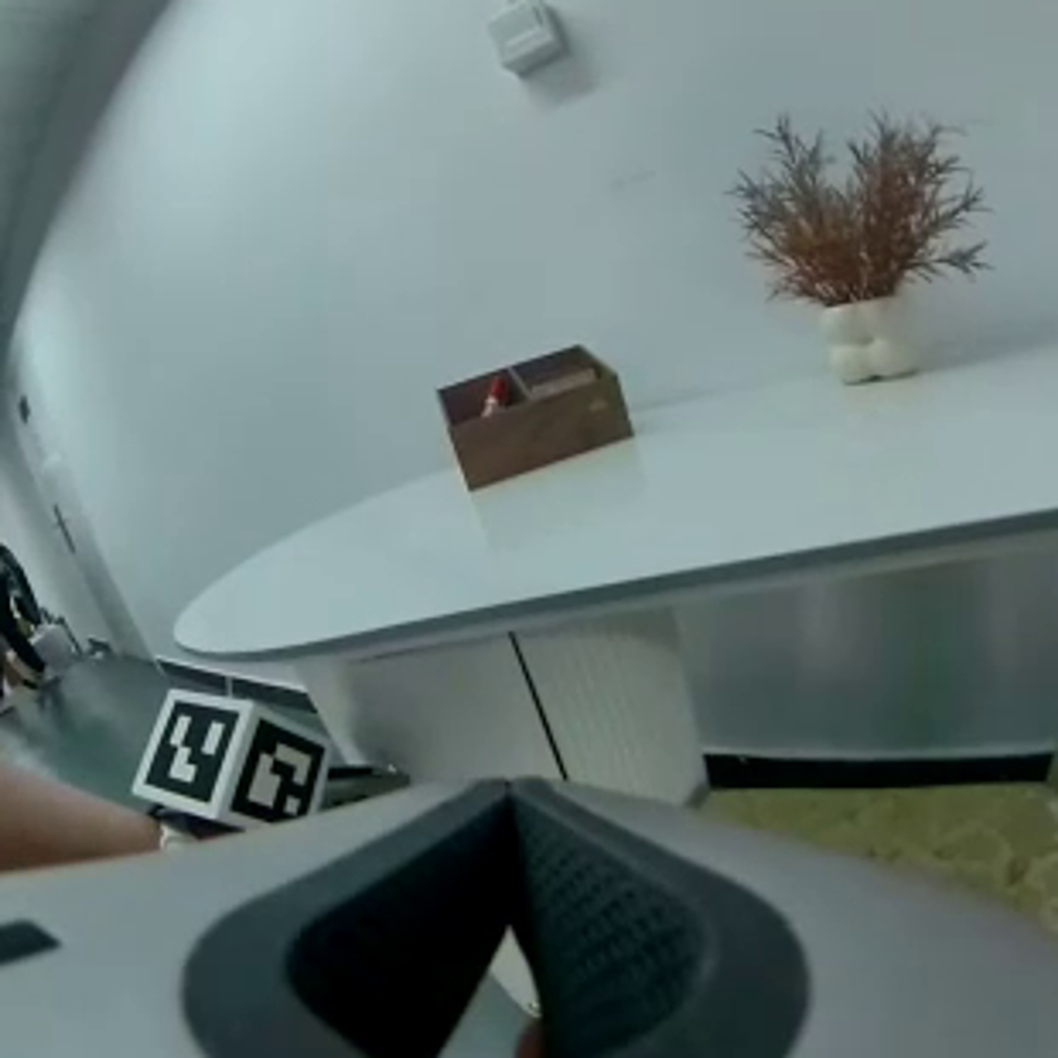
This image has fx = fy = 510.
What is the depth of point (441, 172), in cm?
76.0
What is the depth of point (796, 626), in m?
0.74
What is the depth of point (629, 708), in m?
0.45
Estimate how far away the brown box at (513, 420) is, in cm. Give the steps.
Physical span: about 18.9 cm
Edge pixels: (453, 441), (618, 386)
Span in pixels = sqrt((618 - 453)^2 + (441 - 386)^2) = 174 px
Depth = focal length * physical span / span in pixels = 510 * 18.9 / 174 = 55.4 cm
